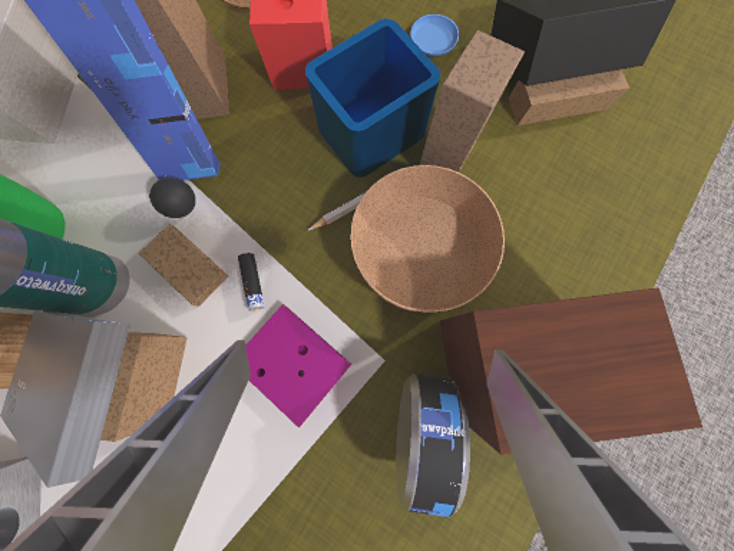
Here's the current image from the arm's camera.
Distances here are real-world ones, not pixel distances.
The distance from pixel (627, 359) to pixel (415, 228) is 0.178 meters.
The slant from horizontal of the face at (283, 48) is 90°.
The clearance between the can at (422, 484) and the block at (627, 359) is 0.006 meters.
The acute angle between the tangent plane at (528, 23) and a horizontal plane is 89°.
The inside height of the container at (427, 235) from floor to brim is 0.042 meters.
